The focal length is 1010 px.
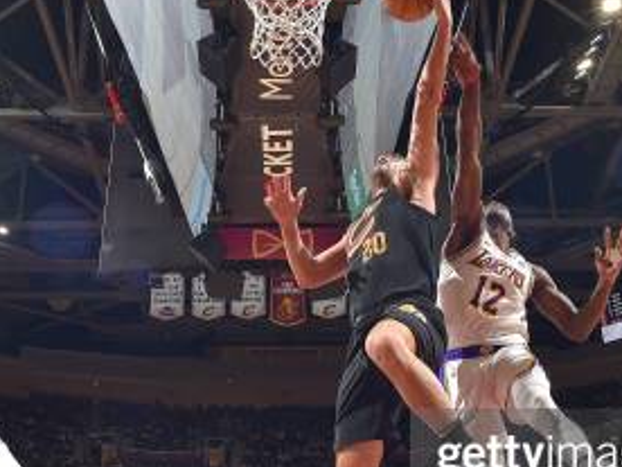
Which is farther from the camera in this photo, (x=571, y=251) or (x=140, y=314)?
(x=140, y=314)

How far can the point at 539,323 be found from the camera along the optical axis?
3281cm

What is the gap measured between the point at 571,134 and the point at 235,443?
17801 millimetres

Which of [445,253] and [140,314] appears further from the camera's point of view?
[140,314]

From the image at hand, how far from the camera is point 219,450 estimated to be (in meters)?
33.0

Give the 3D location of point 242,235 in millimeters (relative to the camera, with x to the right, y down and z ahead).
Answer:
(-1089, 45, 15951)

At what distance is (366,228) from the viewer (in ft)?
14.9

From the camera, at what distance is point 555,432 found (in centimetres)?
467

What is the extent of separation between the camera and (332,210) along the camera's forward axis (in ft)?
52.9

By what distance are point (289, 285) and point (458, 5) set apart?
5.69 metres

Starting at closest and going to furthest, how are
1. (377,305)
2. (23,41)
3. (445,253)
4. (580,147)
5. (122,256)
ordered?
(377,305) → (445,253) → (122,256) → (23,41) → (580,147)

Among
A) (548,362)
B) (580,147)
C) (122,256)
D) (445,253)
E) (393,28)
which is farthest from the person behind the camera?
(548,362)

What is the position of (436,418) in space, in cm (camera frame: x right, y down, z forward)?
(52, 77, 417)

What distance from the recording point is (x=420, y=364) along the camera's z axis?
3.95 meters

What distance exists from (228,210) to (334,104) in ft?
9.81

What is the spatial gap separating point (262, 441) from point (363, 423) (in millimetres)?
29906

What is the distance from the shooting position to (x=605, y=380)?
32483mm

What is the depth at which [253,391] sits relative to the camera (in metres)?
35.0

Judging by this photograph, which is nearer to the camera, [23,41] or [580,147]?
[23,41]

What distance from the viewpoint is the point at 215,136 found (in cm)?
1521

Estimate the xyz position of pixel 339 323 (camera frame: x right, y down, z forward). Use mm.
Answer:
(859, 2771, 30734)

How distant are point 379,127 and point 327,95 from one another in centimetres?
130

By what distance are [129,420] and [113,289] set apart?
7.07 m
